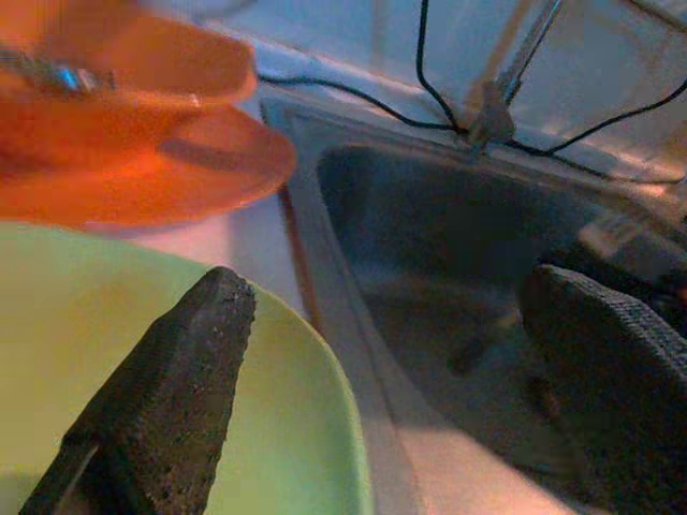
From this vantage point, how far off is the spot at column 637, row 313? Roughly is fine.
7 cm
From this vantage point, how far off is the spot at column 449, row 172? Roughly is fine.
47 cm
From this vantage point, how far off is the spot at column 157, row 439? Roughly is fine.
6 cm
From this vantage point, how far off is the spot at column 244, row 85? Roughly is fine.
22 cm
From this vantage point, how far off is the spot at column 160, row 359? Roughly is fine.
7 cm
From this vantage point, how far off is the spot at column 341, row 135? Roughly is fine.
40 cm
